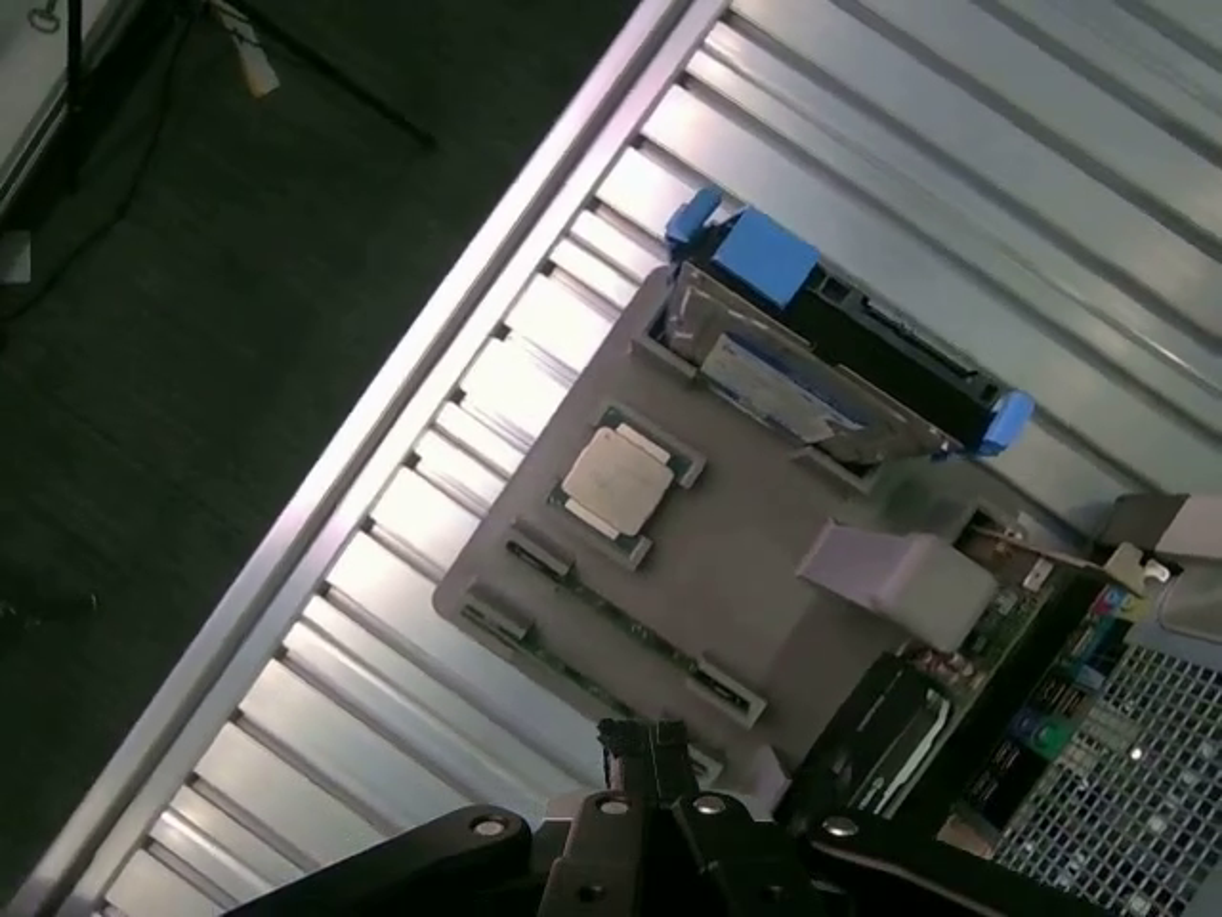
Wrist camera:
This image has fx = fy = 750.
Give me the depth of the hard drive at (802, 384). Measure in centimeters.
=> 26 cm.
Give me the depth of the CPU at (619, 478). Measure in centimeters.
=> 36 cm.
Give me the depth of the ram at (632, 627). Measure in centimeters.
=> 36 cm.
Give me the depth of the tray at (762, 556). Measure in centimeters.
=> 37 cm.
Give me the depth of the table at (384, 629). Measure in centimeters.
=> 38 cm.
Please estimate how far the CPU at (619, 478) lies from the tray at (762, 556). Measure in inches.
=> 3 in.
